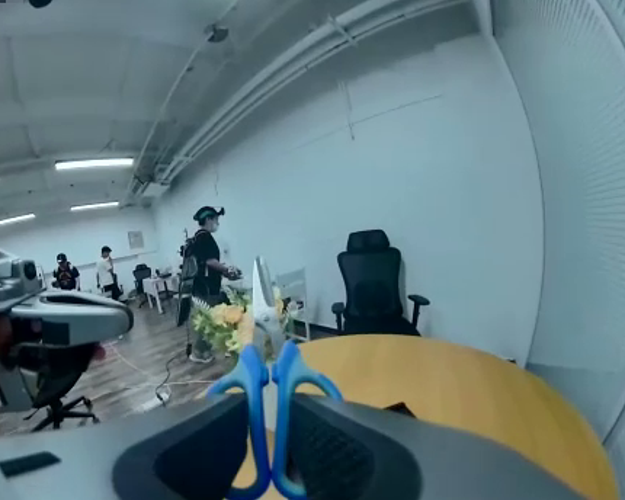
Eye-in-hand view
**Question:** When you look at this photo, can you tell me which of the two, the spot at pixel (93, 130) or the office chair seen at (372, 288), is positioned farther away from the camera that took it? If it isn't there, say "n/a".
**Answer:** The spot at pixel (93, 130) is more distant.

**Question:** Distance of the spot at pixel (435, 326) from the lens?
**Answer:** Maybe 1.75 meters.

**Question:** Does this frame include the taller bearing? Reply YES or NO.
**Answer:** NO

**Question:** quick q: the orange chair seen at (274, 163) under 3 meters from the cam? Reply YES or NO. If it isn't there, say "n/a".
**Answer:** n/a

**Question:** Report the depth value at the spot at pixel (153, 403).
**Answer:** Depth: 1.17 meters.

